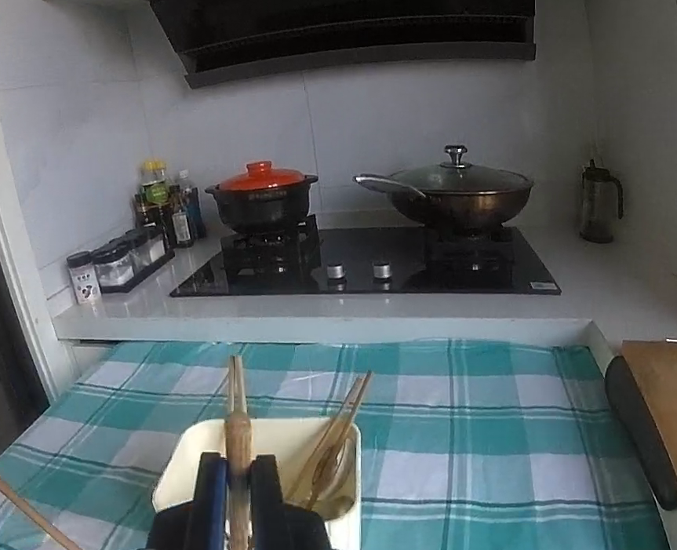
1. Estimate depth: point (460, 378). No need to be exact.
68 cm
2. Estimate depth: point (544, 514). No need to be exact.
42 cm
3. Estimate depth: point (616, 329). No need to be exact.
66 cm
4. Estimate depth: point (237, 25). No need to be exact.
103 cm
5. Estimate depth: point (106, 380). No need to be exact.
74 cm
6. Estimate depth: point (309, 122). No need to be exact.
124 cm
